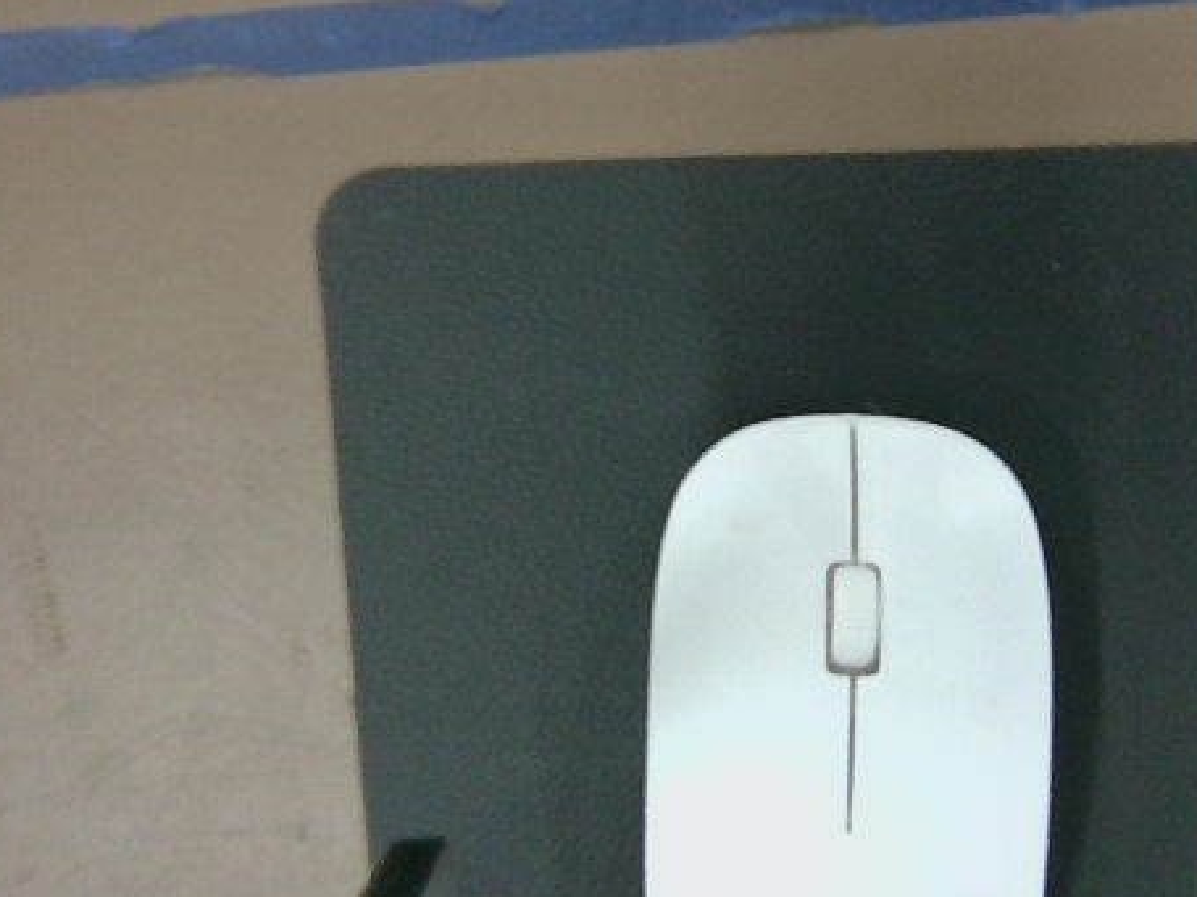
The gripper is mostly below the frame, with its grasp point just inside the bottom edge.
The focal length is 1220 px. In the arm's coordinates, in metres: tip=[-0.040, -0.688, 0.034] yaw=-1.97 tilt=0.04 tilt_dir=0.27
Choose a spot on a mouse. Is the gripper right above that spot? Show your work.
Mouse: at (848, 806)
Going straight down, the gripper lands at: (813, 806)
Gap right in the picture ≈ 0.004 m
Gap up in the picture ≈ 0.000 m
Picture right, in the arm's axes = (cos(yaw), sin(yaw)) = (cos(-1.97), sin(-1.97)) = (-0.389, -0.921)
Picture up, in the arm's axes = (-sin(yaw), cos(yaw)) = (0.921, -0.389)
Move = gap right * picture right + gap up * picture up = 0.004 * (-0.389, -0.921) + 0.000 * (0.921, -0.389) = (-0.002, -0.004) m
Target = tip + move = (-0.040, -0.688) + (-0.002, -0.004) = (-0.042, -0.692) m
Distance to move = sqrt((-0.002)^2 + (-0.004)^2) = 0.004 m
Lined up (within 0.02 m)? 0.004 < 0.02, so yes
